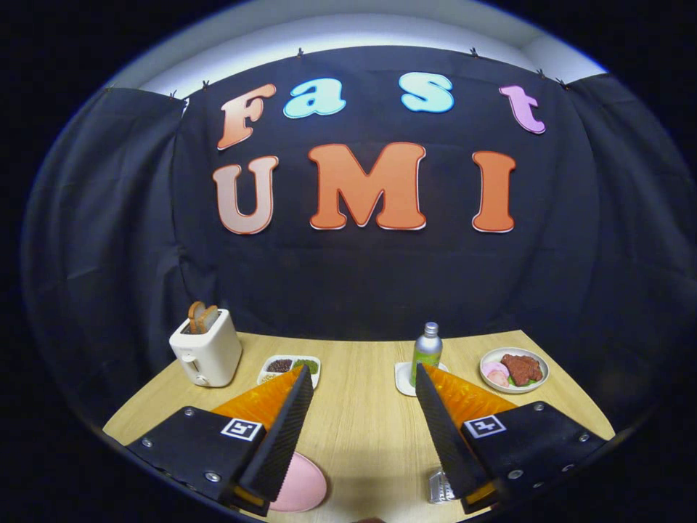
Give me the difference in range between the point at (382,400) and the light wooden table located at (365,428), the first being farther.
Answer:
9 cm
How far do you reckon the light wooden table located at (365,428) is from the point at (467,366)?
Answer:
34 cm
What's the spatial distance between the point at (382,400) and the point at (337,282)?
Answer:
45 cm
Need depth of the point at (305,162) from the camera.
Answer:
67 cm
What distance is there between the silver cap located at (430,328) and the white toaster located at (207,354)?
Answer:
50 cm
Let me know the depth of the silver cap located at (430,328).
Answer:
44 cm
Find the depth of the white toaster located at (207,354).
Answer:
44 cm
